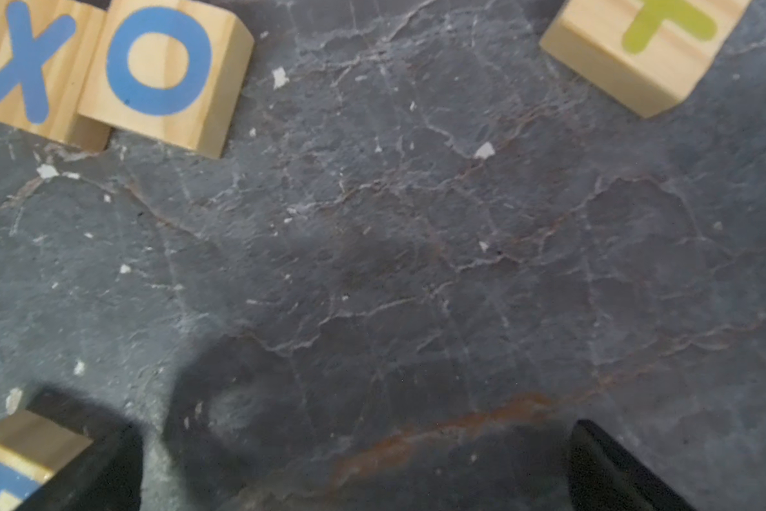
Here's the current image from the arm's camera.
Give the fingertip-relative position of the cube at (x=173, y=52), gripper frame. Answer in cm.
Left 4.1 centimetres, up 7.4 centimetres, forward 3.8 centimetres.
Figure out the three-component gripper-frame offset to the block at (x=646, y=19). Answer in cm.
Right 5.9 centimetres, up 8.1 centimetres, forward 3.4 centimetres.
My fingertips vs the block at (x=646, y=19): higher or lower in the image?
Lower.
